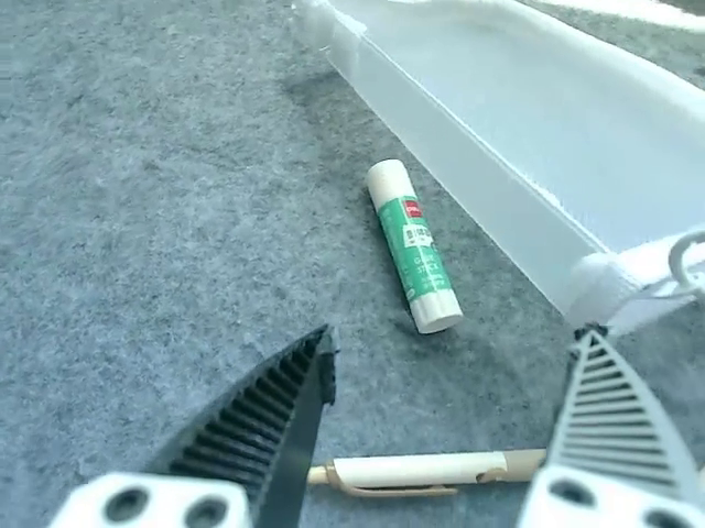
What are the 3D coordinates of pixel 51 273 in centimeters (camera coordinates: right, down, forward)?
(-13.6, 0.4, 22.4)

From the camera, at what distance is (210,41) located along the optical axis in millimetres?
285

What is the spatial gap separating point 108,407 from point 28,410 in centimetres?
3.2

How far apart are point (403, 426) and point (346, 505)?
0.036 m

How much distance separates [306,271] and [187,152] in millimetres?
91

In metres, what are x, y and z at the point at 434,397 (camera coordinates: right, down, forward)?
(0.033, 0.054, 0.204)

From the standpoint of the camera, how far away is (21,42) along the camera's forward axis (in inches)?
11.14

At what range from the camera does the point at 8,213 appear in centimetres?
23.6

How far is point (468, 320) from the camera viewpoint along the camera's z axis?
8.56 inches

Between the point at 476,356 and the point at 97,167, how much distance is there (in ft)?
0.665

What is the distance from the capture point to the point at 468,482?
184 millimetres

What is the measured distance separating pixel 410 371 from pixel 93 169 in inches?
7.18

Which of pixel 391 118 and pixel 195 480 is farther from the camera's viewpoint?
pixel 391 118

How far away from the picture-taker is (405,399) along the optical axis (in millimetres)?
203

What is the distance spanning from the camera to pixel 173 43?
0.284m

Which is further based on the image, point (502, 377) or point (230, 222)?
point (230, 222)

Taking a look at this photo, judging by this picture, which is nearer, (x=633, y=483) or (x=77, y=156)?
(x=633, y=483)

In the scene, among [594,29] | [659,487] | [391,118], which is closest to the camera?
[659,487]

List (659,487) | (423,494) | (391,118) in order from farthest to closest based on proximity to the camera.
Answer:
(391,118) > (423,494) > (659,487)

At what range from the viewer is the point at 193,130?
25.9 cm

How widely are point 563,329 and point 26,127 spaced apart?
0.281m

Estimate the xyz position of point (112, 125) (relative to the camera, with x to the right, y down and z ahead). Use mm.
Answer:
(-125, -72, 259)

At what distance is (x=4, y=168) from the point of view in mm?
246
